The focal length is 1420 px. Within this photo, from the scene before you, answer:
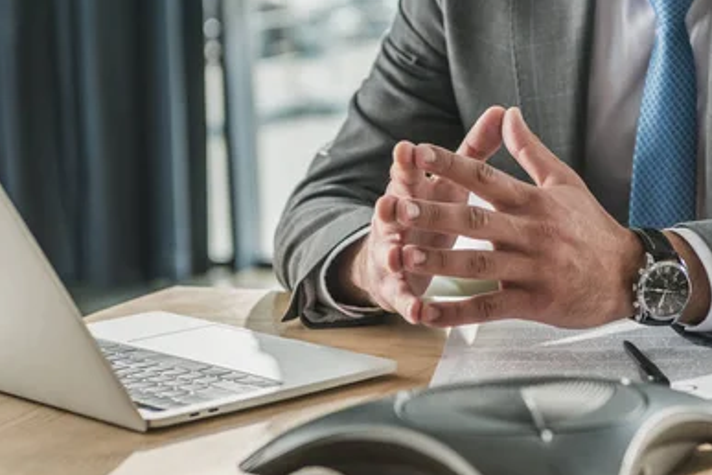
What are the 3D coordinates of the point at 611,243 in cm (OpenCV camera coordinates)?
(19, 0, 108)

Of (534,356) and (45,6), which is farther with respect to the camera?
(45,6)

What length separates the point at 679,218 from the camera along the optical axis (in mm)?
1458

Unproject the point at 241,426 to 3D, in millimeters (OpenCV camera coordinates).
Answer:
(-71, 117, 883)

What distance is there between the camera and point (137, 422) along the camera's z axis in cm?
87

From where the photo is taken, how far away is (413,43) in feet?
5.33

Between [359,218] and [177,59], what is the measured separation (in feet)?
8.81

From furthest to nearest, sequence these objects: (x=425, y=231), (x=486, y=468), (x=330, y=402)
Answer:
1. (x=425, y=231)
2. (x=330, y=402)
3. (x=486, y=468)

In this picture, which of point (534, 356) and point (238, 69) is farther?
point (238, 69)

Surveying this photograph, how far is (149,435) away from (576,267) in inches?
13.8

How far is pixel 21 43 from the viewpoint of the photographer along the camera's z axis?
395cm

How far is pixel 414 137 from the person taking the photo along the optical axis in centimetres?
159

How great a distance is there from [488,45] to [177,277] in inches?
99.8

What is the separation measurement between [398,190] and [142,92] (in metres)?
2.87

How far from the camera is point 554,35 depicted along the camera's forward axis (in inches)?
60.7

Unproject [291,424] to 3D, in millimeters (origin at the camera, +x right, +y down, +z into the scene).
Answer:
(-40, 116, 884)

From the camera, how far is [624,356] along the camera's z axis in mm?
1027

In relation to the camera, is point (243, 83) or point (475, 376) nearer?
point (475, 376)

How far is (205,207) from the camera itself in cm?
395

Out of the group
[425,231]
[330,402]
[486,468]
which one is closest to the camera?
[486,468]

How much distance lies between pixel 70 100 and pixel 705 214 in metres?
2.79

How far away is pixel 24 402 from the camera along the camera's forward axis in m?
0.96

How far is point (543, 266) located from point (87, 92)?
3.02 meters
